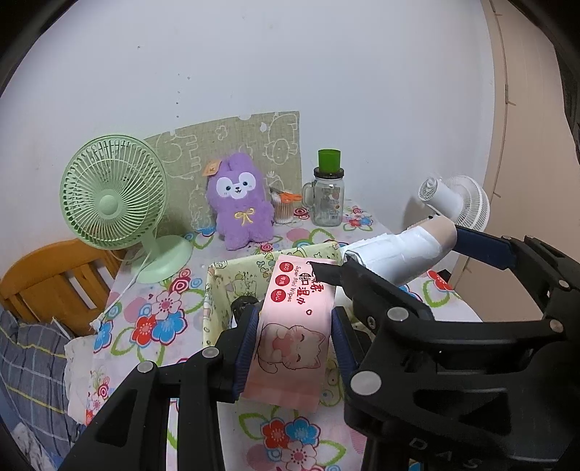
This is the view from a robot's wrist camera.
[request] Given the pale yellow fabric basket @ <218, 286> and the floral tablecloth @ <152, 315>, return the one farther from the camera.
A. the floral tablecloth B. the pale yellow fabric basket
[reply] A.
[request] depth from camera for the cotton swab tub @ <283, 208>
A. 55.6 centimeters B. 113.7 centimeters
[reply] A.
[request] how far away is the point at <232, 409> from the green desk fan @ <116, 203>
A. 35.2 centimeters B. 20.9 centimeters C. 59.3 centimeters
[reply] A.
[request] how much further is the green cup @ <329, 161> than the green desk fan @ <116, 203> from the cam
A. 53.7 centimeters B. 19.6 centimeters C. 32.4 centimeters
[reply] B.
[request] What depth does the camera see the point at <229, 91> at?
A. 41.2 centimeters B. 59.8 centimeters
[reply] A.
